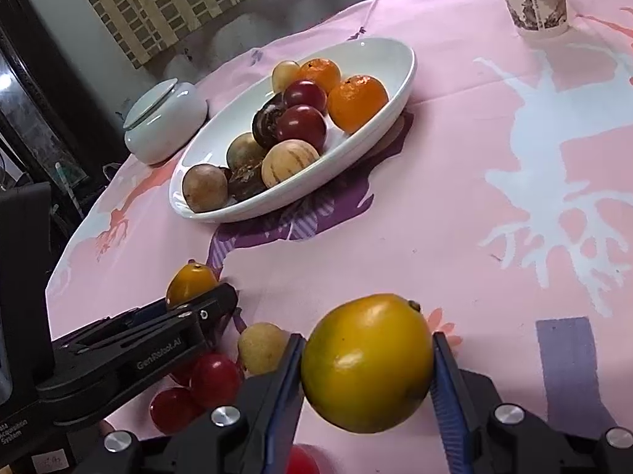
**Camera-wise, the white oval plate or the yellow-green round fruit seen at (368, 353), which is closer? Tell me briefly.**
Looks like the yellow-green round fruit.

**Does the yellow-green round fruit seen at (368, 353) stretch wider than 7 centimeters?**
Nope.

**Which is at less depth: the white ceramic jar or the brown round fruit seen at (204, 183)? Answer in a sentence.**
The brown round fruit is closer.

